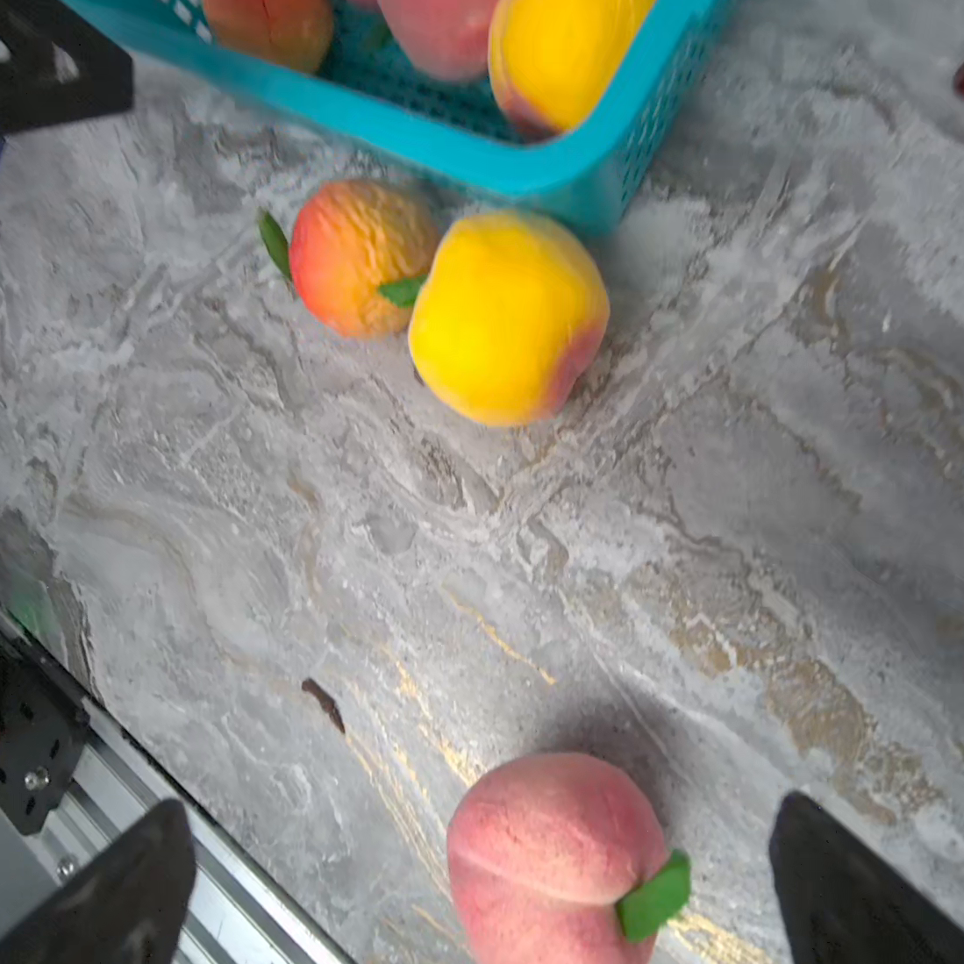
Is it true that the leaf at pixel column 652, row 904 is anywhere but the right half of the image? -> no
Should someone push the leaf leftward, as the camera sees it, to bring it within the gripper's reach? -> yes
